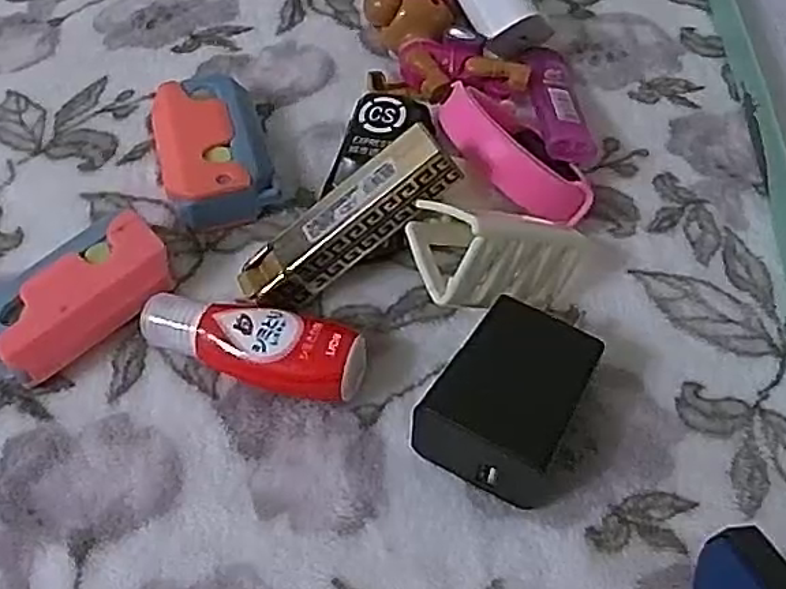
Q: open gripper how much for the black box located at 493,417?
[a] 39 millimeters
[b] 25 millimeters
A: a
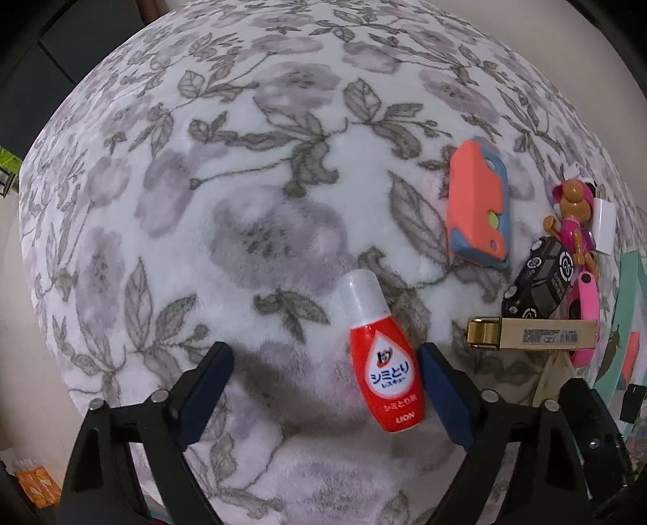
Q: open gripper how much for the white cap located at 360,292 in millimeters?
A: 18 millimeters
